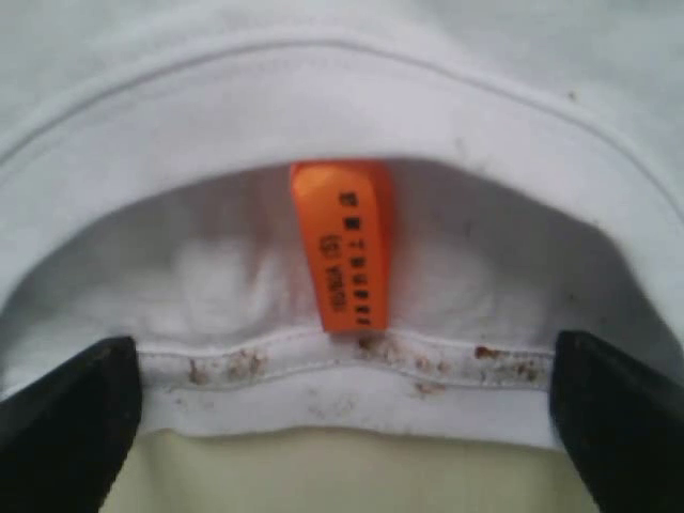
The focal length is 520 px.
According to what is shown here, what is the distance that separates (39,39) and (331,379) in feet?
0.284

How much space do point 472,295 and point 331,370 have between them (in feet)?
0.115

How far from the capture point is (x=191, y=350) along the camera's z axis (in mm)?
114

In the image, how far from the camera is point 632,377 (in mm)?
93

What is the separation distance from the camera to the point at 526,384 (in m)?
0.114

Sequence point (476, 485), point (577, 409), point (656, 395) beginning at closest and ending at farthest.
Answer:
point (656, 395) < point (577, 409) < point (476, 485)

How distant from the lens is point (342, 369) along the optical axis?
4.55 inches

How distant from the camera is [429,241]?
101 millimetres

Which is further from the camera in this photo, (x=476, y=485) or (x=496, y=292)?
(x=476, y=485)

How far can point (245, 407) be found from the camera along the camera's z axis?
0.118m

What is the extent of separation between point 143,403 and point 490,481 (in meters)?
0.090

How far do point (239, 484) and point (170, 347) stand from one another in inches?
1.96

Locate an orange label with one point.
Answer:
(342, 246)

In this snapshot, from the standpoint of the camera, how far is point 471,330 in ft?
0.360

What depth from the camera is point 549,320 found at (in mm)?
107

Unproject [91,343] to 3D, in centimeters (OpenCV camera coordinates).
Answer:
(-5.2, 2.3, 11.2)

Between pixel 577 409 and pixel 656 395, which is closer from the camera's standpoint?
pixel 656 395

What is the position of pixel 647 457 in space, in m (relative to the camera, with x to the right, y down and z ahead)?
(0.050, 0.037, 0.087)
